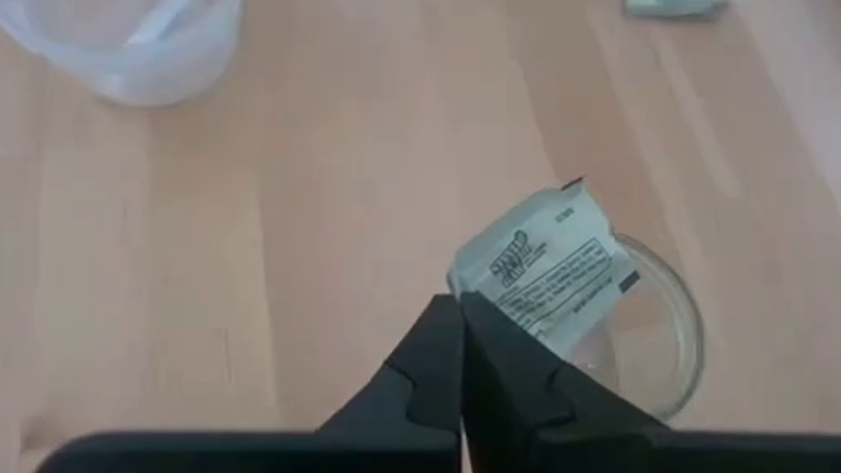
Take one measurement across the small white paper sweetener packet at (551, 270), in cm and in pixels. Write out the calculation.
Real span ≈ 3.2 cm
Edge pixels: (498, 220), (601, 318)
Apparent span = √((601 − 498)² + (318 − 220)²) = 142 px
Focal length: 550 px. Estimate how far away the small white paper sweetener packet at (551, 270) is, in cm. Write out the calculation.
Depth = focal length × real span / apparent span = 550 × 3.2 / 142 = 12.4 cm
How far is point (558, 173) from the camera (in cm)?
26.7
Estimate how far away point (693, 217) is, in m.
0.27
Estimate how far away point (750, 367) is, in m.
0.24
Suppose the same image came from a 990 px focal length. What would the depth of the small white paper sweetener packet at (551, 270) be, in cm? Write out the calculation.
Depth = focal length × real span / apparent span = 990 × 3.2 / 142 = 22.3 cm
